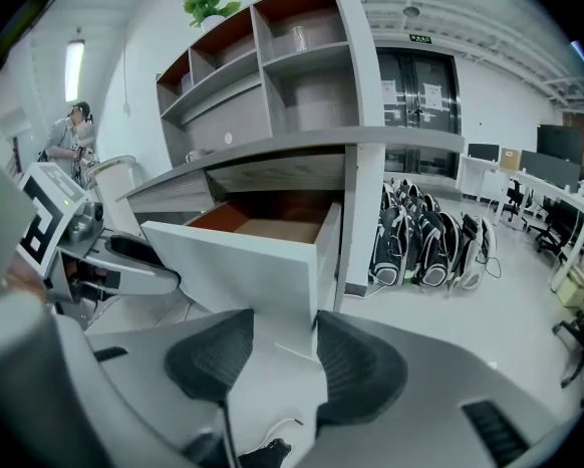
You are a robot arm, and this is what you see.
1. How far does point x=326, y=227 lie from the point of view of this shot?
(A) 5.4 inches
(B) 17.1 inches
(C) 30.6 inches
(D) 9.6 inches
(A) 5.4 inches
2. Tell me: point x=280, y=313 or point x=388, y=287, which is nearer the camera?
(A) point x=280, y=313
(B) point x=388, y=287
(A) point x=280, y=313
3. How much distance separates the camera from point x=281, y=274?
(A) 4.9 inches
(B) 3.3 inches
(B) 3.3 inches
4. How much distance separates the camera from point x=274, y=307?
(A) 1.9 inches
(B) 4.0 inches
(B) 4.0 inches
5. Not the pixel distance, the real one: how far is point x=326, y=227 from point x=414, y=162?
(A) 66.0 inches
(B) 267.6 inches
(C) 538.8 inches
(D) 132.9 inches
(D) 132.9 inches
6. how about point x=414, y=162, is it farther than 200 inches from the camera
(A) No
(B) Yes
(A) No
